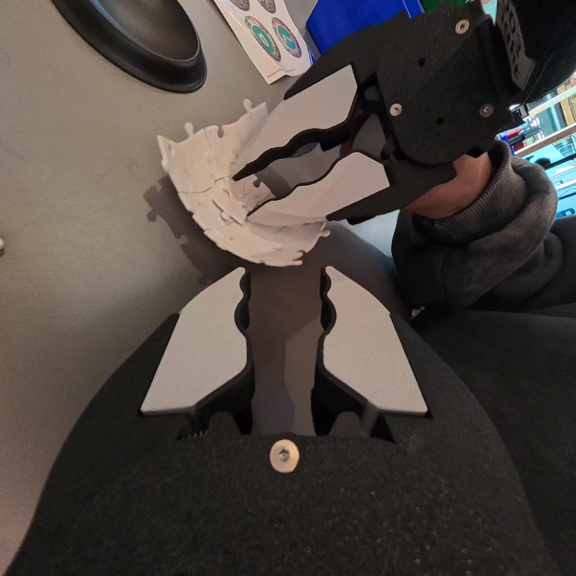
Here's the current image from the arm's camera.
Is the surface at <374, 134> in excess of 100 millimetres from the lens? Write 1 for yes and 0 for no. 1
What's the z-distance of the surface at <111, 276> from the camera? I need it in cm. ~11.6 centimetres.
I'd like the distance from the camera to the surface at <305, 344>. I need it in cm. ~18.7 centimetres.
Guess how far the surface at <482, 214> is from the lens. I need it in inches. ~7.5 inches.
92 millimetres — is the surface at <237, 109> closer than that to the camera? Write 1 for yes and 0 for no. 0
